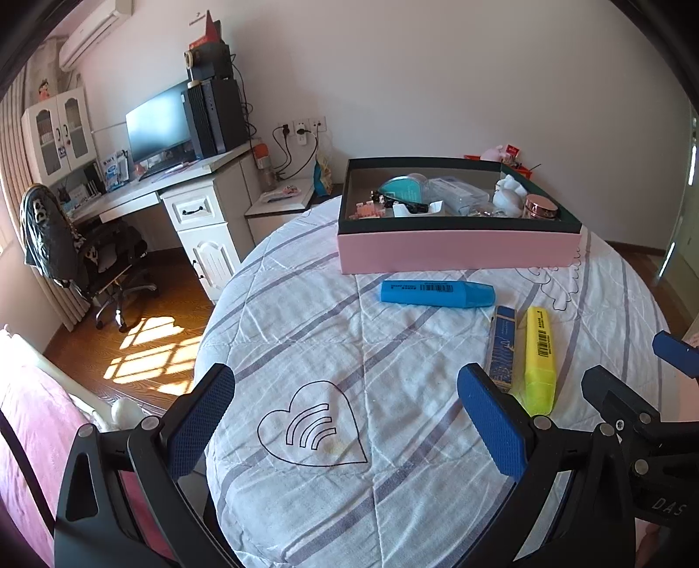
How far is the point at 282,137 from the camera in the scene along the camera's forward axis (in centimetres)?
125.3

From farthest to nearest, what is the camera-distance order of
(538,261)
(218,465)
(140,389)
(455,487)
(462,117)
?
(462,117), (140,389), (538,261), (218,465), (455,487)

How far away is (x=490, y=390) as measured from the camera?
83 millimetres

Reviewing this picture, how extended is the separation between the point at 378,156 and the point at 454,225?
125.8cm

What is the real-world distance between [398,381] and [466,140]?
4.821 ft

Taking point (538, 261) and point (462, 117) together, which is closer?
point (538, 261)

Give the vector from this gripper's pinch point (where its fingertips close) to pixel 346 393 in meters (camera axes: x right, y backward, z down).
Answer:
(0.002, -0.039, 0.035)

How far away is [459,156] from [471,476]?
1.518 metres

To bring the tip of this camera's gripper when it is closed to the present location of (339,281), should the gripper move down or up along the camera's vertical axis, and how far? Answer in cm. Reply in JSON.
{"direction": "up", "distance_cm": 4.1}

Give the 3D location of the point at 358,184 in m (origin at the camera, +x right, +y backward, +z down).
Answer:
(0.024, -0.433, -0.175)

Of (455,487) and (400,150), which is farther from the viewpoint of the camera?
(400,150)

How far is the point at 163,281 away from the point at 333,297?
1.870 meters

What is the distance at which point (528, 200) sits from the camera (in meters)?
0.266

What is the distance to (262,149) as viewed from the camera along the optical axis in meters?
1.213

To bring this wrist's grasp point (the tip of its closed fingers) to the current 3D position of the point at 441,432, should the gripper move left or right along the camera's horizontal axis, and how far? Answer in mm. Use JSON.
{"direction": "right", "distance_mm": 59}

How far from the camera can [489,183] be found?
41.0 centimetres

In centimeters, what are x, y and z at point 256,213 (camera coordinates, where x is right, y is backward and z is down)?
(-40.3, -115.9, -34.2)

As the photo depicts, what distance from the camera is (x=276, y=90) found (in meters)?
1.090

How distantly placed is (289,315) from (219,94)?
1.211 metres

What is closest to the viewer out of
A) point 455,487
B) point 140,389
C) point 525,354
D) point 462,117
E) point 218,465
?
point 455,487

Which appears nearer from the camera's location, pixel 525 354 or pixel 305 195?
pixel 525 354

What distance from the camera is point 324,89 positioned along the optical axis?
1089 mm

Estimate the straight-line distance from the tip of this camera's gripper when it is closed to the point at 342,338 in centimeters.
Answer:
7.6

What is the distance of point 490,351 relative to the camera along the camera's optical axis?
0.564 ft

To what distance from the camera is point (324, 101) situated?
3.712ft

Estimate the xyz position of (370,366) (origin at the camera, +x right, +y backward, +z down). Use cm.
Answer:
(1.9, -18.4, 5.6)

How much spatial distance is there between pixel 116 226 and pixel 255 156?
0.935m
